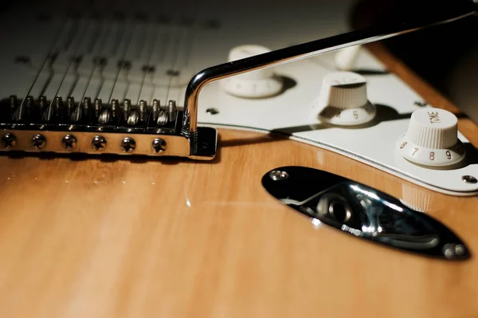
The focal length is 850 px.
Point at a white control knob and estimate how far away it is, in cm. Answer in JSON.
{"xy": [432, 139], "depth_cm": 30.4}
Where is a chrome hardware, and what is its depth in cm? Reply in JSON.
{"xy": [362, 212], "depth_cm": 29.0}
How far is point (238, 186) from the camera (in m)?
0.302
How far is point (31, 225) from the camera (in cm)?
28.1
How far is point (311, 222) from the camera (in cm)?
28.6
